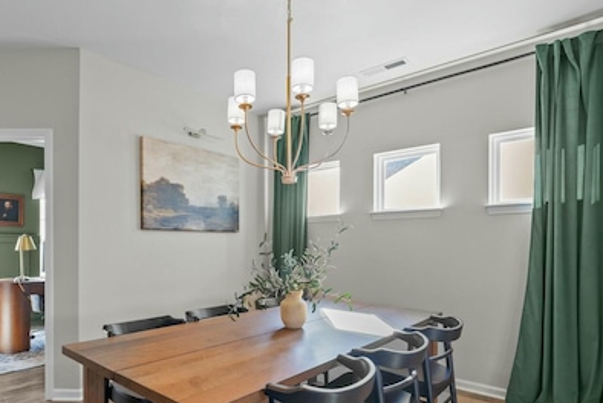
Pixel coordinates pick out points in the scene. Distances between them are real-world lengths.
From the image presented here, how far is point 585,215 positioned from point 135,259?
335cm

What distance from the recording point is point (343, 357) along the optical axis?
1761 millimetres

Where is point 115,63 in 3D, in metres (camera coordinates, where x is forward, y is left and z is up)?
(3.40, 1.58, 1.14)

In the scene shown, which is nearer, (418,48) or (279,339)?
(279,339)

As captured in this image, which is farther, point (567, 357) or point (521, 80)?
point (521, 80)

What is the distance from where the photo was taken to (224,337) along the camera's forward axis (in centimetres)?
209

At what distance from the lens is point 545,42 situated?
3.43m

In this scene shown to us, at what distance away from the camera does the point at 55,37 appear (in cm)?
295

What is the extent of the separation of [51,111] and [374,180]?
2893mm

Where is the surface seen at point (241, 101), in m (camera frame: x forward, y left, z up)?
(2.31, 0.35, 0.53)

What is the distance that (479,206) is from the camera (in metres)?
3.59

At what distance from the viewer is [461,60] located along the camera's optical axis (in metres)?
3.71

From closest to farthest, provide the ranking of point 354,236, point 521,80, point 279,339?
1. point 279,339
2. point 521,80
3. point 354,236

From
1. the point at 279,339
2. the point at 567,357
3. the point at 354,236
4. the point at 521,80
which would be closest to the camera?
the point at 279,339

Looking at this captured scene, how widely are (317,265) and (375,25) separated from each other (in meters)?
1.75

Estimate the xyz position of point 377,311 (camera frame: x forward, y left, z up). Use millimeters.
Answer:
(3072, -536, -829)

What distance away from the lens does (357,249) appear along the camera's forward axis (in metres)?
4.14

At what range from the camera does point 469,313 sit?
3539 mm

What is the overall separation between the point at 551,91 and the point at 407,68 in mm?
1058

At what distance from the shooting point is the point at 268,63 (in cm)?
358

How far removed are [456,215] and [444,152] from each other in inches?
21.6

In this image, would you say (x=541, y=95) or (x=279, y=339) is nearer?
(x=279, y=339)

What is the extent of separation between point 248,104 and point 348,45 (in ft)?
4.27
